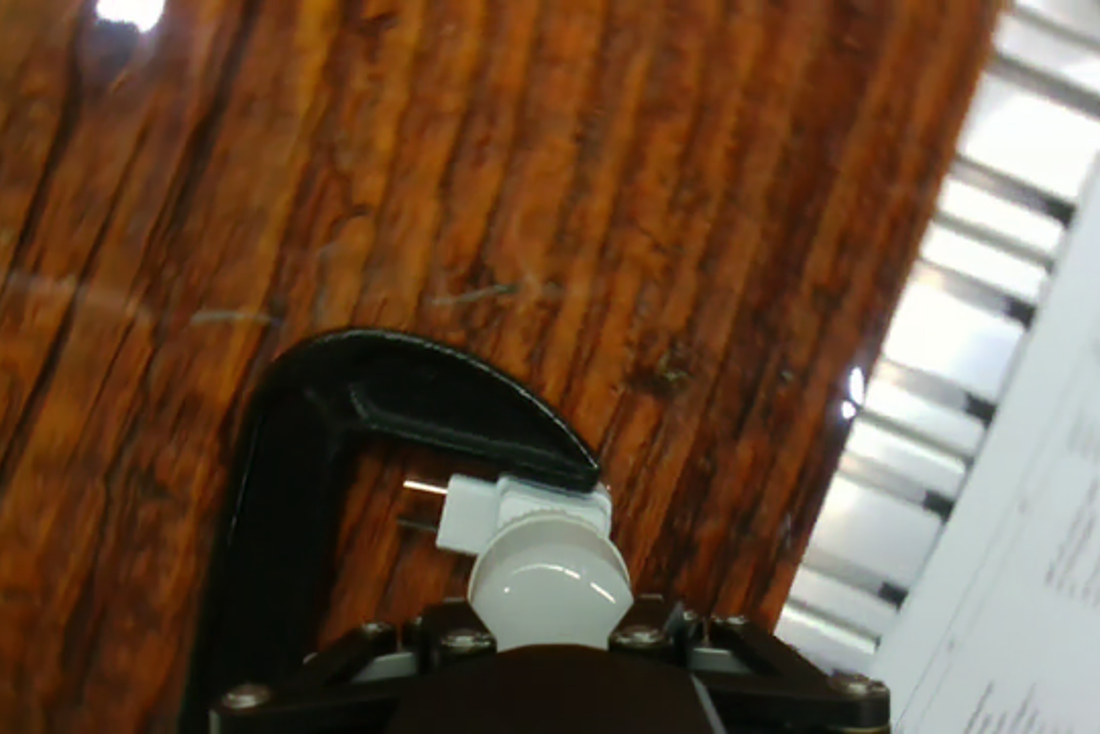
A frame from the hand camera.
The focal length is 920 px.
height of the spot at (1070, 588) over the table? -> About 0.0 centimeters.
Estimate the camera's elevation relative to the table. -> About 35.8 centimeters.
